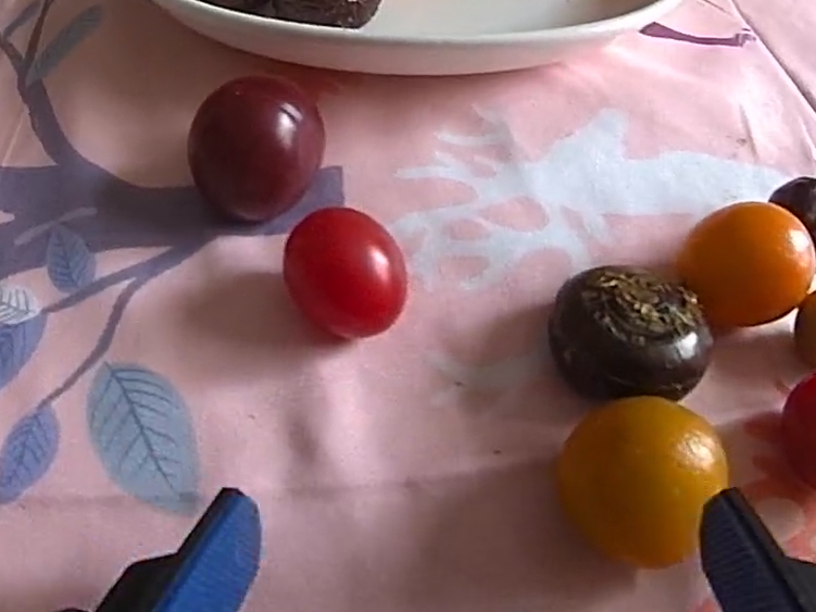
**Splitting the picture with one vertical line so the yellow fruit at (643, 481) and the plum land on different sides, which side gets the plum: left or right?**
Left

**To get the cherry at (812, 205) out of the picture by the shortest sideways route, do I slide it left or right?**
Right

**Which way do you tap the yellow fruit at (643, 481), right or left in this view, to close the gap between it and the plum?**
Left

**Is the dark passion fruit at (630, 334)'s pixel x-coordinate less than half the image width?**
No

**Loading items starting from the right side of the image, is the dark passion fruit at (630, 334) loaded before or after the red tomato at (344, 271)?**
Before

